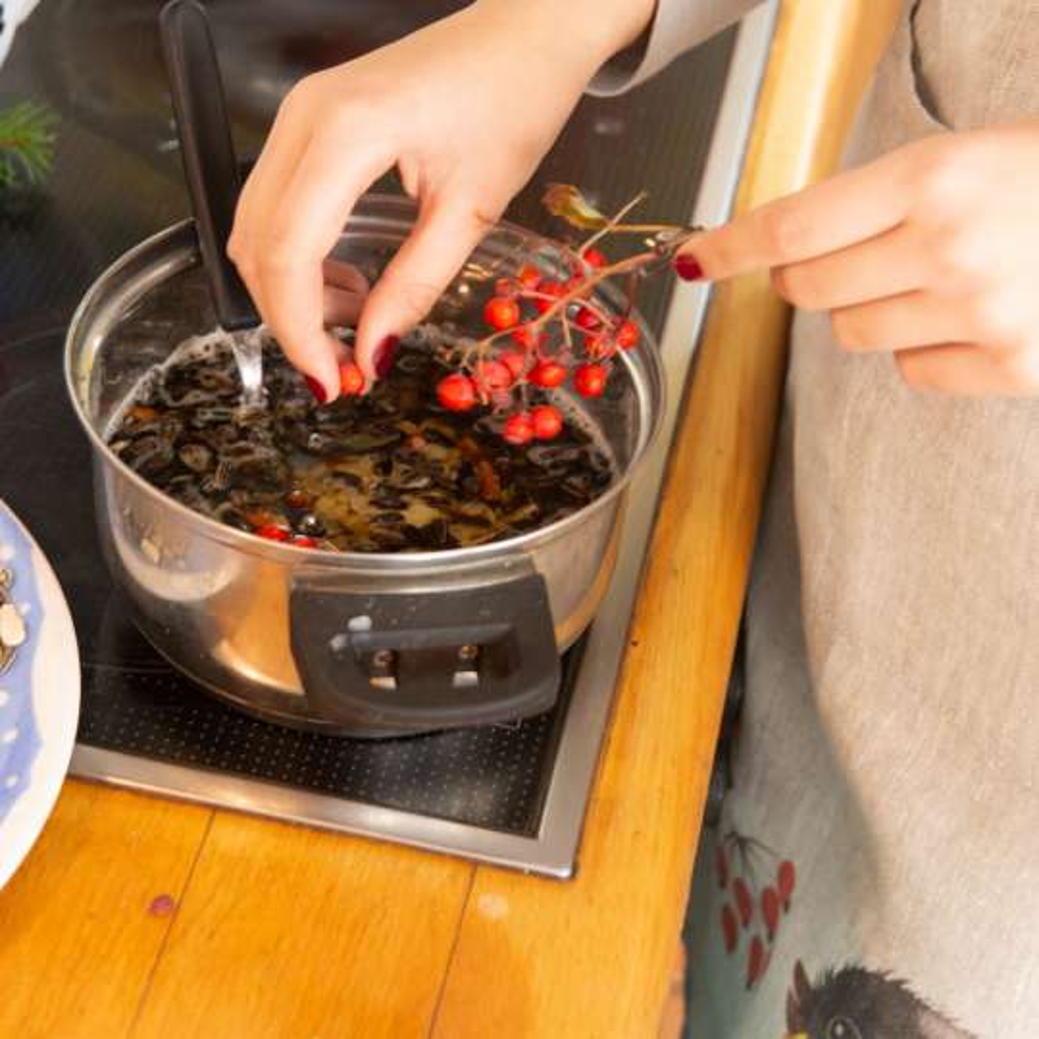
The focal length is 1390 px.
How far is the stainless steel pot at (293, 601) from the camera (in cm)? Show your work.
Edges: (67, 395), (661, 395)
Real size ~ 22.9 cm
Size in the image = 661 - 67 = 594 px
Depth = focal length * real size / size in the image = 1390 * 22.9 / 594 = 53.6 cm
